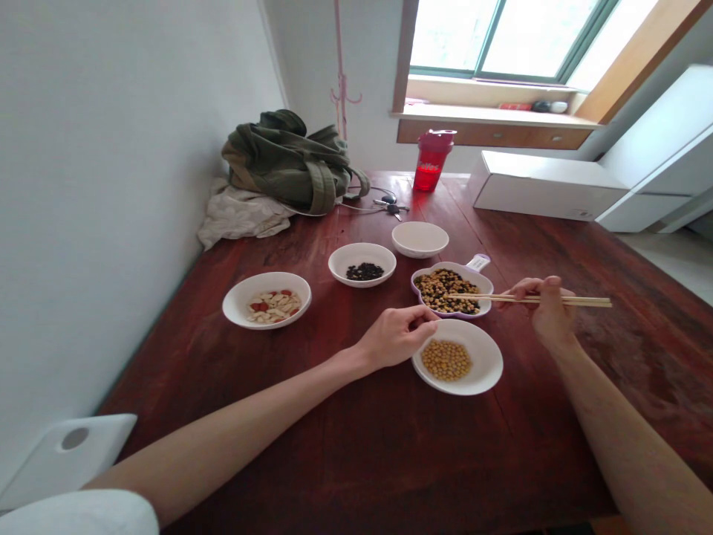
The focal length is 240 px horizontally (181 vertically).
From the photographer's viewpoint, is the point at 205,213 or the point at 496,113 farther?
the point at 496,113

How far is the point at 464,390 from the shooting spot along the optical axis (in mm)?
270

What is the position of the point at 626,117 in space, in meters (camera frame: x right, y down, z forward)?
(1.847, -1.364, 1.350)

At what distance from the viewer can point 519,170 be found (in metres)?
0.555

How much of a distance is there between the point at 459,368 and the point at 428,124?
193.5cm

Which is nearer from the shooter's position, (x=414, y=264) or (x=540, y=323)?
(x=540, y=323)

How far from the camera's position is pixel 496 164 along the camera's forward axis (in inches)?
22.71

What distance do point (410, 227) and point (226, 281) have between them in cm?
37.9

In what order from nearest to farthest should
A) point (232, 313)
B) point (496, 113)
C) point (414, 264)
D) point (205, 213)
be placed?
point (232, 313)
point (414, 264)
point (205, 213)
point (496, 113)

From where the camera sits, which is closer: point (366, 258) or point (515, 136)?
point (366, 258)

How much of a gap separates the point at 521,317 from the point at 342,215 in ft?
1.636

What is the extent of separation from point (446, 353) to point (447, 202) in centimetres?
56.0

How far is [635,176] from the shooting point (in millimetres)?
1371

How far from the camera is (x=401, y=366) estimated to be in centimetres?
33.1

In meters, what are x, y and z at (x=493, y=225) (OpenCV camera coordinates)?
(0.367, -0.151, 0.585)

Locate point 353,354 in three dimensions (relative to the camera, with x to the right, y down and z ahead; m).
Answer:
(-0.003, 0.149, 0.310)

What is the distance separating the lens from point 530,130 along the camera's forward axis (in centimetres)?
150.9

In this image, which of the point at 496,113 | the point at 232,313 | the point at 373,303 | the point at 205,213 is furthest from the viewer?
the point at 496,113

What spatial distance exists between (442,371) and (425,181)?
0.644 metres

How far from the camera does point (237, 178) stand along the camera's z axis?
0.551 meters

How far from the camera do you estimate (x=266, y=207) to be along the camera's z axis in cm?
53.9

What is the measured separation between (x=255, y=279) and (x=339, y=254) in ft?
0.482

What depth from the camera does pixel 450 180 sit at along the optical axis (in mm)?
779
